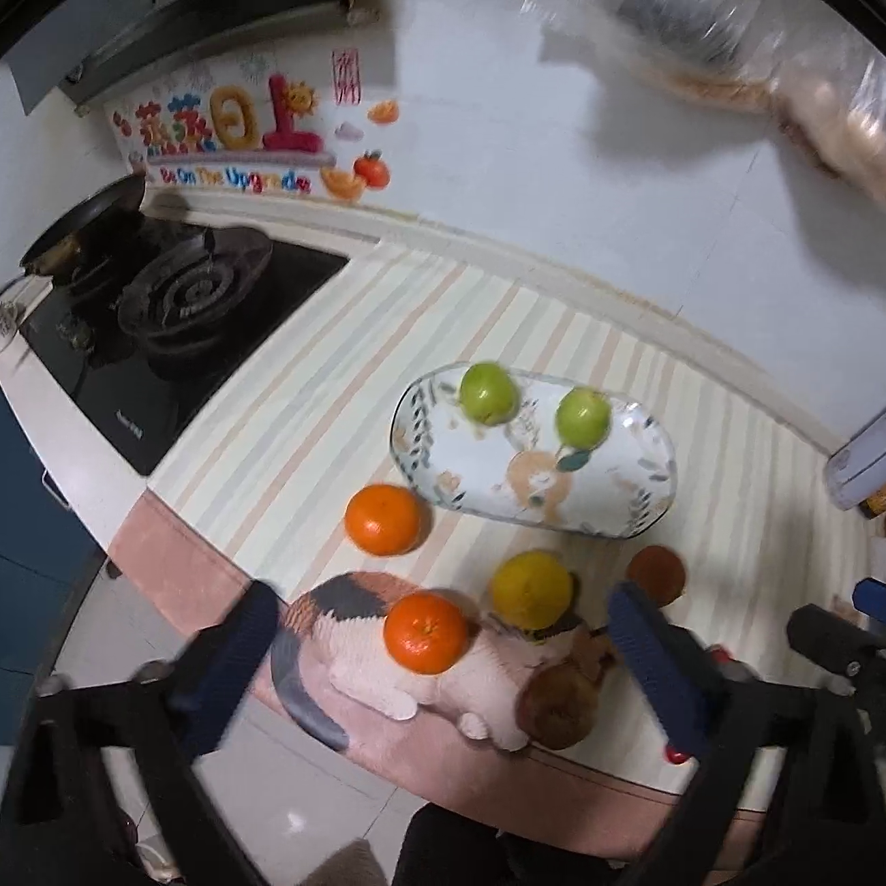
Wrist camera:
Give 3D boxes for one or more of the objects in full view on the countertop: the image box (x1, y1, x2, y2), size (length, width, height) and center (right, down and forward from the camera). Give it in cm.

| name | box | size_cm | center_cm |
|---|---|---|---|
| orange fruit | [344, 484, 422, 556] | [5.7, 5.2, 4.7] | [-4.7, 6.8, 33.4] |

